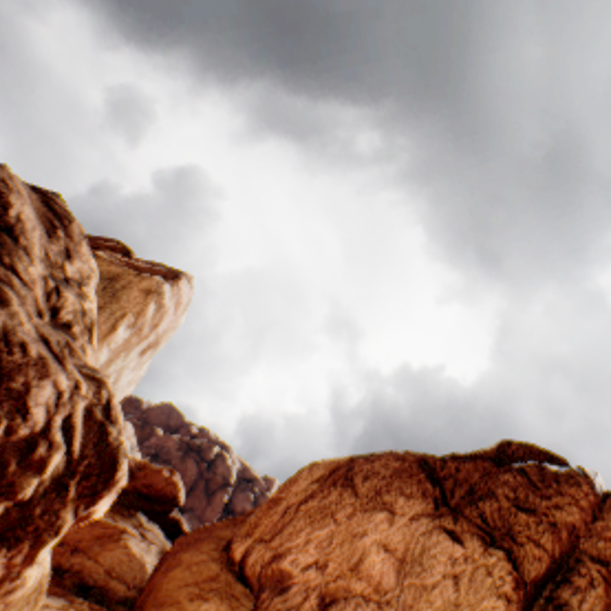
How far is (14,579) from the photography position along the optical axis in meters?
18.8

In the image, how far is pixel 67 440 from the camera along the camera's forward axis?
1966 centimetres

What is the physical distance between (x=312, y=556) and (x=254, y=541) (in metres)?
3.71

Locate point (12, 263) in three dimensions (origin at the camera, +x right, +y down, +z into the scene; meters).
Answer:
(-7.10, -1.33, 20.20)

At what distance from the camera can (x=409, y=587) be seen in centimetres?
3081

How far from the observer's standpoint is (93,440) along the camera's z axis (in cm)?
2036

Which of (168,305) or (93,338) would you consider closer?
(93,338)

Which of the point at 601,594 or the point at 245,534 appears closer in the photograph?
the point at 601,594

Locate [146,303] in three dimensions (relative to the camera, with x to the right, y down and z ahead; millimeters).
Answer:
(-7207, -508, 37769)

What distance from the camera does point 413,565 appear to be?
31296 millimetres

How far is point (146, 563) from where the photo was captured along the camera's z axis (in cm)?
4179

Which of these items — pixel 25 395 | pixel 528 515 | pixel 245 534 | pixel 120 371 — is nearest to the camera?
pixel 25 395

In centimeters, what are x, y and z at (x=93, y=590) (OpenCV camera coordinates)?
(-937, 1317, 4062)

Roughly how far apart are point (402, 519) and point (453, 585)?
4.24 metres

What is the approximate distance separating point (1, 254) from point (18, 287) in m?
0.98

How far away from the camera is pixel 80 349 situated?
71.6 ft

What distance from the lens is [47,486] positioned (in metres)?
19.1

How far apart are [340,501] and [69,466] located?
1784cm

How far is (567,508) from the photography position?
31.0 metres

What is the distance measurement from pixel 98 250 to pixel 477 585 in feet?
86.7

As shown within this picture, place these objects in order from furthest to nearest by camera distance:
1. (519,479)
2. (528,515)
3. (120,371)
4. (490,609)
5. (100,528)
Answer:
(100,528) → (120,371) → (519,479) → (528,515) → (490,609)

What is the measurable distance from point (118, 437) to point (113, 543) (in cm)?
2359

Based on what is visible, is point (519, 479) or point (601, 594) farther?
point (519, 479)
